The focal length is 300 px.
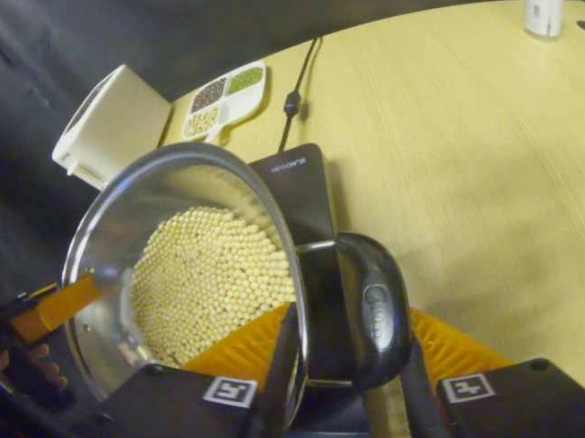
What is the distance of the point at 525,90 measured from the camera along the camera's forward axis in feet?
0.704

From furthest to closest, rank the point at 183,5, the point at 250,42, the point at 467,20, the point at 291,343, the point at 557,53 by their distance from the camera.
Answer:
the point at 250,42
the point at 183,5
the point at 467,20
the point at 557,53
the point at 291,343

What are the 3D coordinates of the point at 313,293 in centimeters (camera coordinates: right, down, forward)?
(1.3, 5.8, 19.1)

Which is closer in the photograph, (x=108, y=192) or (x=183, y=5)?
(x=108, y=192)

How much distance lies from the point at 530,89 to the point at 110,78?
61.3 centimetres

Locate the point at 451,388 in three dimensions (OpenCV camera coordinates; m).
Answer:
(0.043, 0.060, 0.062)

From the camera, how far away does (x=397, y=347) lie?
0.101m

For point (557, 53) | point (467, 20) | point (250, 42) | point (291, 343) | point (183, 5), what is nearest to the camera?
point (291, 343)

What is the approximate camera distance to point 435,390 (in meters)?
0.068

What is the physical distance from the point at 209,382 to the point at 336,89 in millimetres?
378

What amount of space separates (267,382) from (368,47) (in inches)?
18.24

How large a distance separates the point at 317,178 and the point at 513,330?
217mm

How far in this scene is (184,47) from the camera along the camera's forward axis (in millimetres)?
410

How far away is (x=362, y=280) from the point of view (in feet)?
0.396

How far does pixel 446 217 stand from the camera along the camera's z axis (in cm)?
22.2

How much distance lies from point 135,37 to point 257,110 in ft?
1.013

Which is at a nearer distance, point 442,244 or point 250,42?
point 442,244

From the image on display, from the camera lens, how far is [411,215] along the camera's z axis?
0.239 meters

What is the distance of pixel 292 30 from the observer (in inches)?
15.69

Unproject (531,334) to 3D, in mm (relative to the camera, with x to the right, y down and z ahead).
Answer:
(178, 113, 150)

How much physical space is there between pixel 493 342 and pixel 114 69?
73.0 cm

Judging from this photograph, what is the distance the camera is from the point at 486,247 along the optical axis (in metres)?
0.196

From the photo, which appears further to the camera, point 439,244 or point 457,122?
point 457,122
